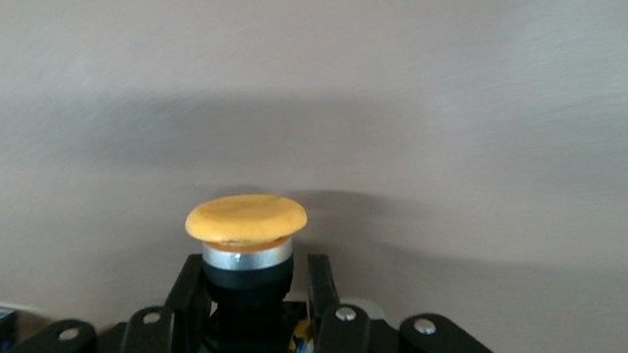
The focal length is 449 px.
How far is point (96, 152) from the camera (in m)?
0.204
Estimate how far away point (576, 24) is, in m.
0.163
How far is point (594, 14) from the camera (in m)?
0.162
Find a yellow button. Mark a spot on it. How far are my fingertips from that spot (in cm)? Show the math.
Where the fingertips would meet: at (258, 278), depth: about 16.4 cm
Yellow button: at (247, 221), depth: about 13.6 cm
Forward = object depth - fingertip depth = 13.6 - 16.4 = -2.8 cm
Right of the fingertips: about -0.1 cm
Down from the fingertips: about -2.8 cm
Straight-line distance = sqrt(forward^2 + right^2 + down^2) = sqrt((-2.8)^2 + (-0.1)^2 + (-2.8)^2) = 4.0 cm
